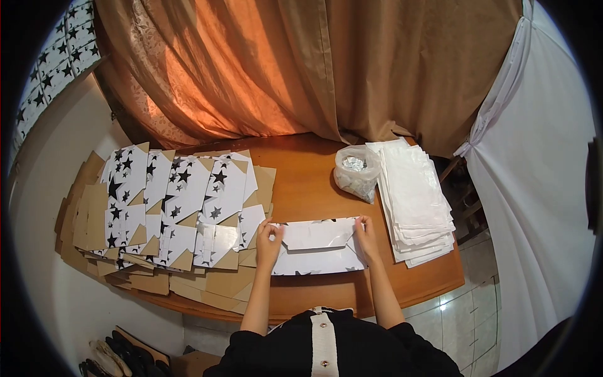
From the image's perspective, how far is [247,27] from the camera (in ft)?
1.279

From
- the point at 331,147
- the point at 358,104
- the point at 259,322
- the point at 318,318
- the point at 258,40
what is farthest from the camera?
the point at 331,147

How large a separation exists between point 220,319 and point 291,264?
330 millimetres

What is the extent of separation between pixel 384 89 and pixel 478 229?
1.318 meters

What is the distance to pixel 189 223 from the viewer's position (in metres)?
0.525

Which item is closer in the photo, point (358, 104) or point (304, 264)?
point (304, 264)

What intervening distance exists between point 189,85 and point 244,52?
28.9cm

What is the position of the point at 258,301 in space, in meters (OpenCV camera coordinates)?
(-0.108, 0.262, 0.375)

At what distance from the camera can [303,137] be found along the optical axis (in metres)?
0.868

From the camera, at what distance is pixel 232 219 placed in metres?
0.604

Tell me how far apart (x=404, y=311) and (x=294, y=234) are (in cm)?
109.7

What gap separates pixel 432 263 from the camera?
52.7 centimetres

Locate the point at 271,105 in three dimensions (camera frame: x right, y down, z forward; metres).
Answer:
(-0.139, -0.326, 0.723)

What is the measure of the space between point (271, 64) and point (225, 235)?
0.568 metres

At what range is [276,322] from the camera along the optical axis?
48.4 centimetres

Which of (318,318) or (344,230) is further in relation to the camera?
(344,230)

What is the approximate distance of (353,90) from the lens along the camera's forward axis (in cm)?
64.4

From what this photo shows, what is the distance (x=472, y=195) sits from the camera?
1078 millimetres

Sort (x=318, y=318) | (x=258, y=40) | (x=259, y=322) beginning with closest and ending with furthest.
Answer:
(x=318, y=318) < (x=259, y=322) < (x=258, y=40)

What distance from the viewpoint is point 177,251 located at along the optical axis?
0.468 metres

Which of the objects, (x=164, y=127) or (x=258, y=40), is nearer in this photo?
(x=258, y=40)

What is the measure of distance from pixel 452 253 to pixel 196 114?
1.114 metres

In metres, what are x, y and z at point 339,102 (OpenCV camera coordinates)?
(0.137, -0.348, 0.744)
